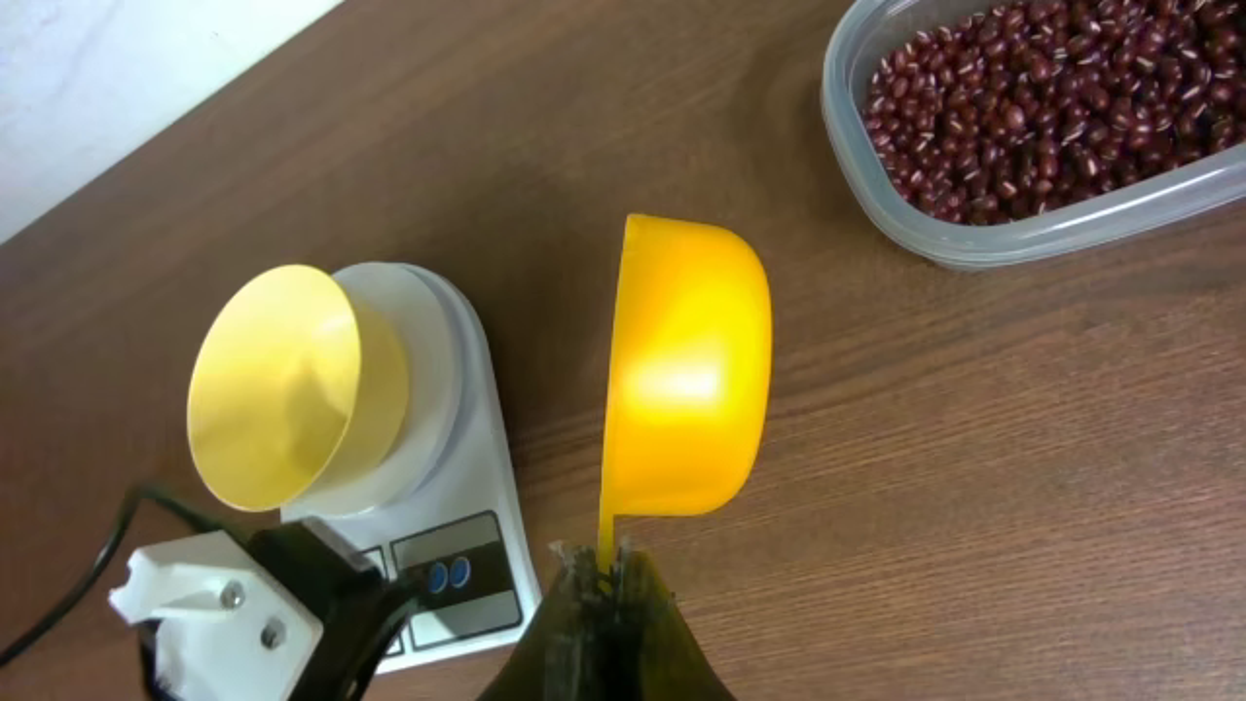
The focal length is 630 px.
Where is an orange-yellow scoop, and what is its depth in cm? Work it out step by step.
Position in the image: (690, 347)
Opposite edges: (678, 515), (701, 224)
Apparent size = √((701 - 678)² + (515 - 224)²) = 292 px
True size ≈ 4.7 cm
Depth = focal length × true size / apparent size = 630 × 4.7 / 292 = 10.1 cm
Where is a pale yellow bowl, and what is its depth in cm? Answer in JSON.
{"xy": [296, 407], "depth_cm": 34.9}
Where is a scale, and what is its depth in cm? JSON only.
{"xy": [442, 528], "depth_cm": 31.7}
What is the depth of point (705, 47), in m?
0.344
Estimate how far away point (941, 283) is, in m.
0.267
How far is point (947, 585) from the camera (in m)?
0.242
